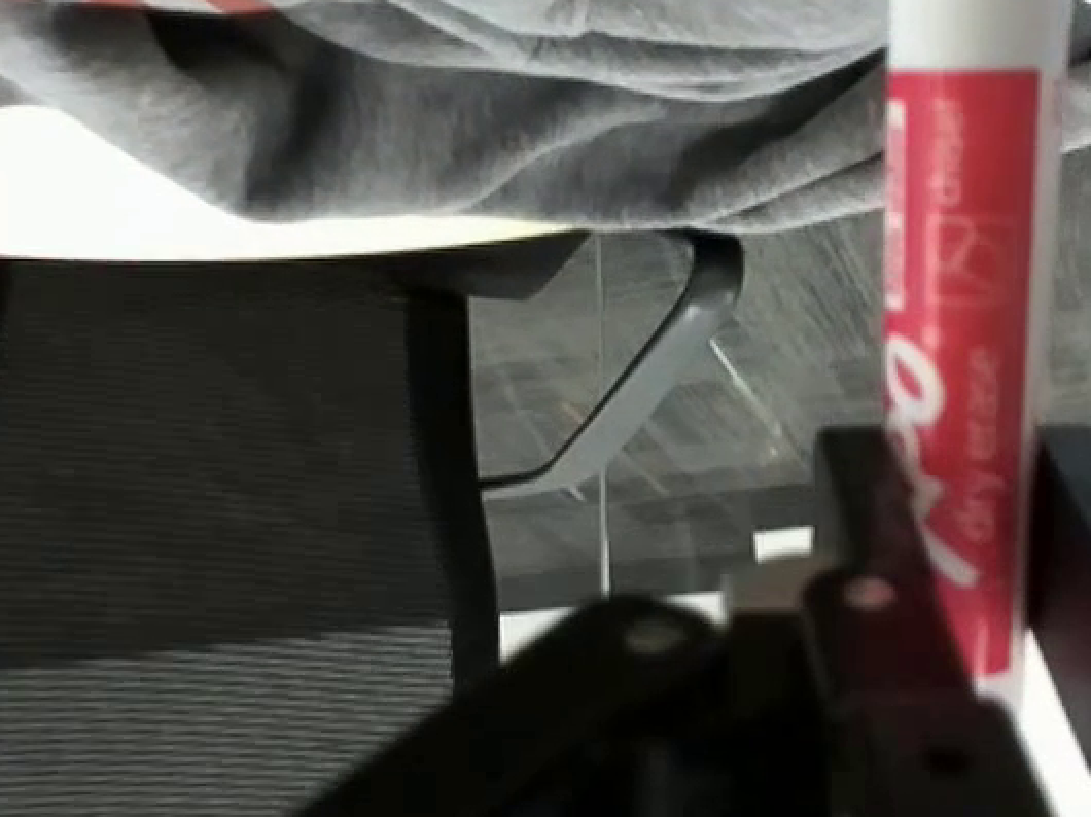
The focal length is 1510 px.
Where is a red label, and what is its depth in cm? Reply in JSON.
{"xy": [945, 235], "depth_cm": 14.6}
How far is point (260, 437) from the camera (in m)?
1.15
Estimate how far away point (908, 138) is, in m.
0.15
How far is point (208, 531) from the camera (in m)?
1.12
